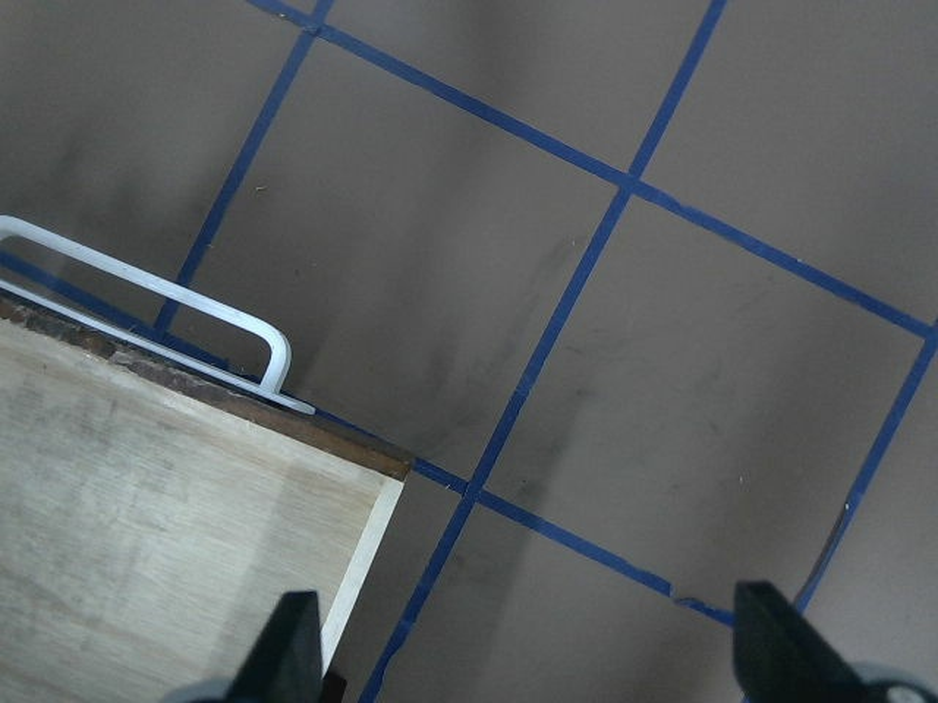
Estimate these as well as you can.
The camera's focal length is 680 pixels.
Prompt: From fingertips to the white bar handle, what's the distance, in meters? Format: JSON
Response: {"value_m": 0.317}

